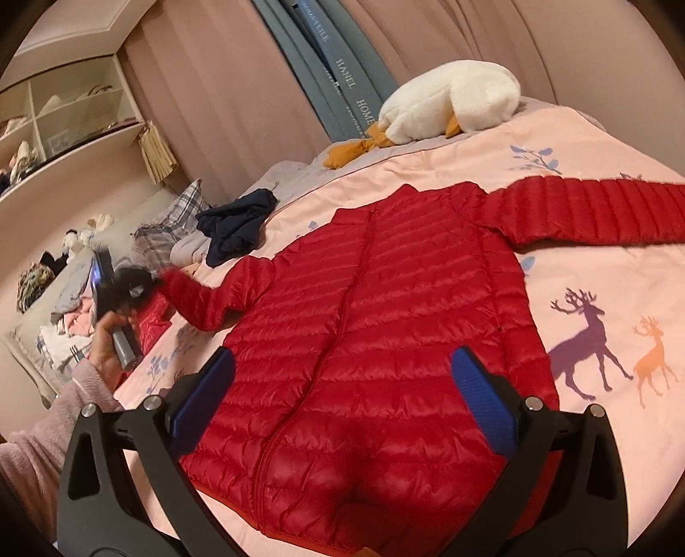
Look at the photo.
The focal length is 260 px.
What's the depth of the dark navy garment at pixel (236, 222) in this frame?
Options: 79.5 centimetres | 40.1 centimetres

79.5 centimetres

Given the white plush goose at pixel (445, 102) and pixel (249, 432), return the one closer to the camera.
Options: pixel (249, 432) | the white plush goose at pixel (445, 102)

pixel (249, 432)

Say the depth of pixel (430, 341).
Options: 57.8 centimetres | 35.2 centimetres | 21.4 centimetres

21.4 centimetres

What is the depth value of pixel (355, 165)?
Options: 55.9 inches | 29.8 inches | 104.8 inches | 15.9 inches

29.8 inches

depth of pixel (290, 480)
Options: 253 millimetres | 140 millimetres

140 millimetres

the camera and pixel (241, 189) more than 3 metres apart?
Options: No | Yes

No

